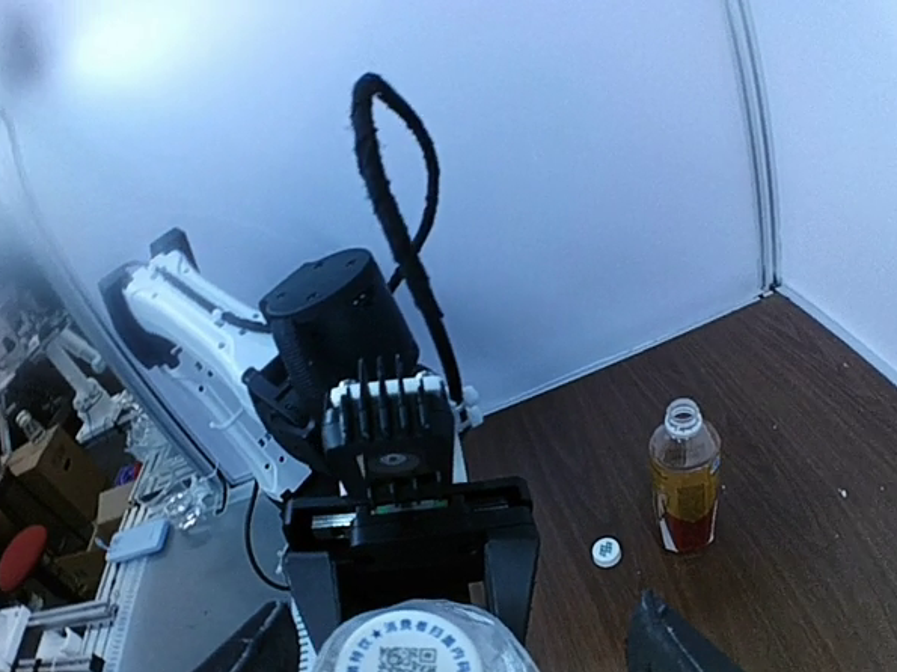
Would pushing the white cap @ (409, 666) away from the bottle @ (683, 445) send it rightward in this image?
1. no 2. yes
1
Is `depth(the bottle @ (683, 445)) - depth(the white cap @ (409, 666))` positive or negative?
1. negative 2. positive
2
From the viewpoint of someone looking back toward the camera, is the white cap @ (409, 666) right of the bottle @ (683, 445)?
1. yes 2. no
1
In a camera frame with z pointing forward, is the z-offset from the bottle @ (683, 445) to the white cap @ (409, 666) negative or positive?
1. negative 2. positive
1
